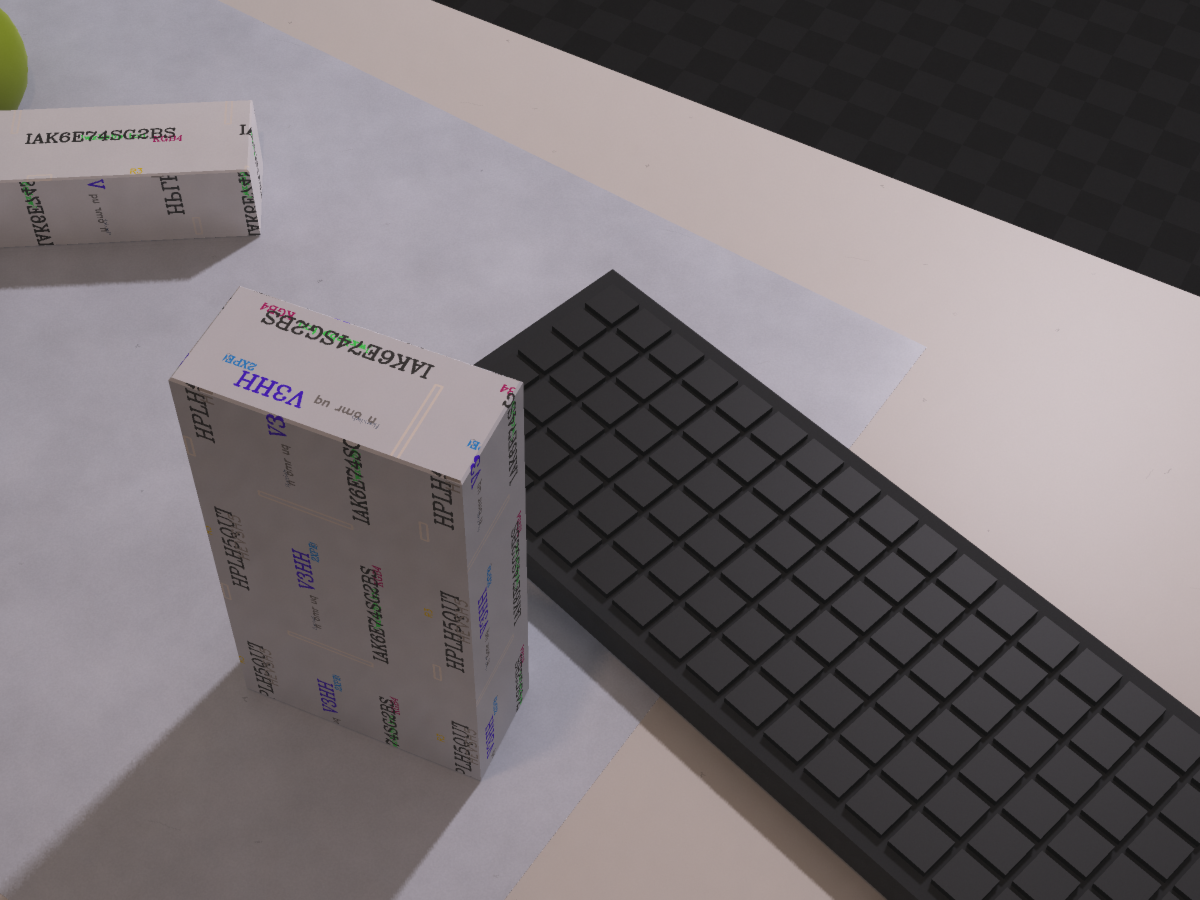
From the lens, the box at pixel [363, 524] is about 541 millimetres away.
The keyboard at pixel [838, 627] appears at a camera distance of 663 millimetres.
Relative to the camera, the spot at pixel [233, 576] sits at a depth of 600 millimetres.
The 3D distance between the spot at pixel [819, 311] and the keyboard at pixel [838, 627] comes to 173 millimetres.
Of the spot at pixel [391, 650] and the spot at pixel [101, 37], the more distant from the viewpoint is the spot at pixel [101, 37].
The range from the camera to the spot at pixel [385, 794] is 637 millimetres.
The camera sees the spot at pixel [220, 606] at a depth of 683 millimetres.
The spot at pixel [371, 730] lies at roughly 645 millimetres from the camera.
